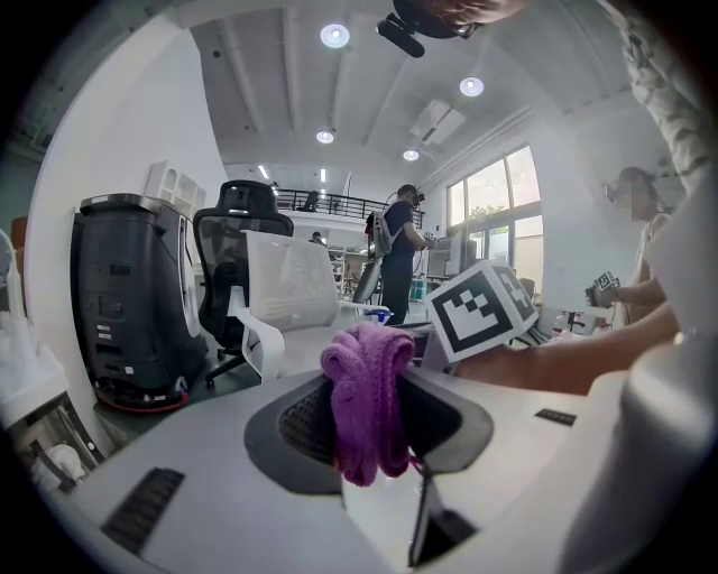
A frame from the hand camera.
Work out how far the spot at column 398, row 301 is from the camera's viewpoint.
56.6 inches

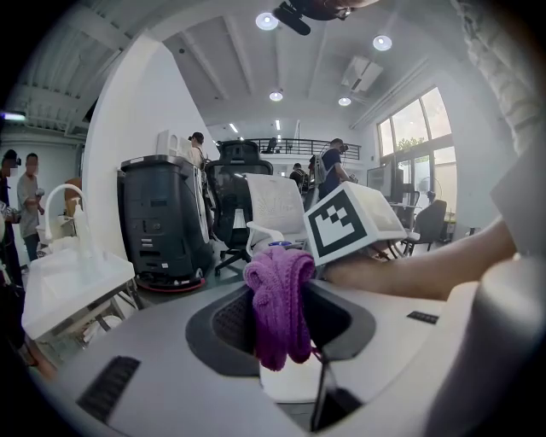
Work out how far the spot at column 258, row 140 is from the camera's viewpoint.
194.0 inches

